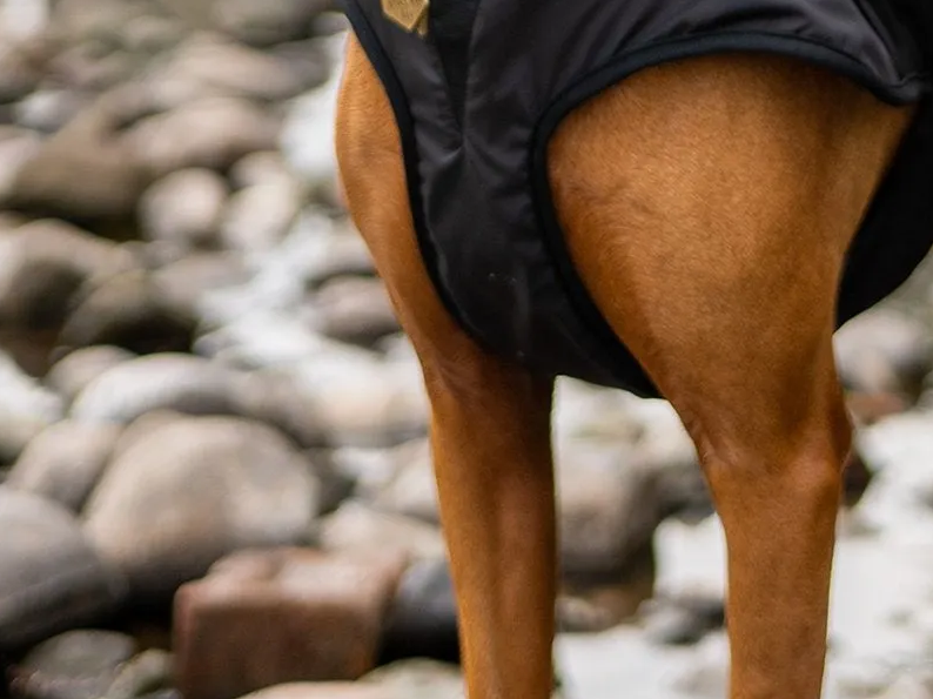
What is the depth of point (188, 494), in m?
4.492
